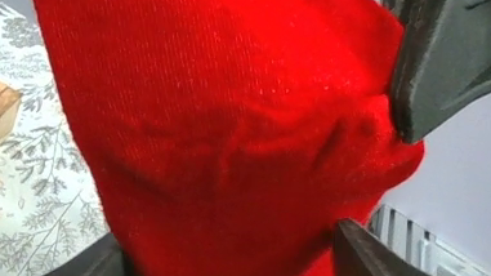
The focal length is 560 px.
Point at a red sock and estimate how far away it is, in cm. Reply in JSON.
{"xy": [222, 50], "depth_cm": 10.7}
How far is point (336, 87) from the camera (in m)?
0.114
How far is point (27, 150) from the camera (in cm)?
56.0
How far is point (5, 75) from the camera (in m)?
0.623
